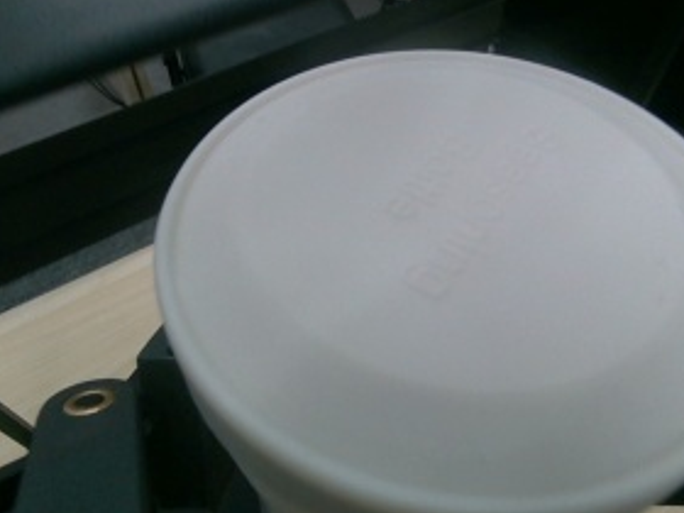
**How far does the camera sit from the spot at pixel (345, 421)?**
About 2.4 inches.

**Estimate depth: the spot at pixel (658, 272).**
About 2.9 inches.

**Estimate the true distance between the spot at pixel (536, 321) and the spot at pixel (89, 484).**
About 2.4 inches.

